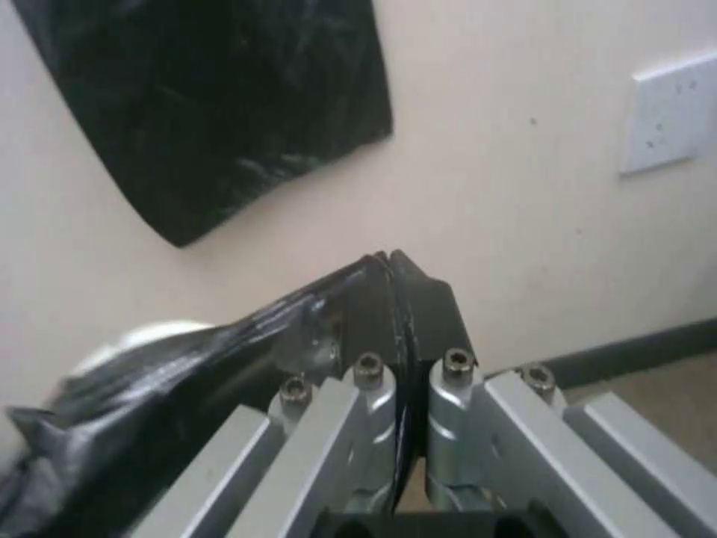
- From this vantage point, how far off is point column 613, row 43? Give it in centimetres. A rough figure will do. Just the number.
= 39
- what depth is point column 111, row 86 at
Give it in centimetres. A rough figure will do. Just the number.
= 34
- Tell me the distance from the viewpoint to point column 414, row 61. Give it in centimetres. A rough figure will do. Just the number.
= 39
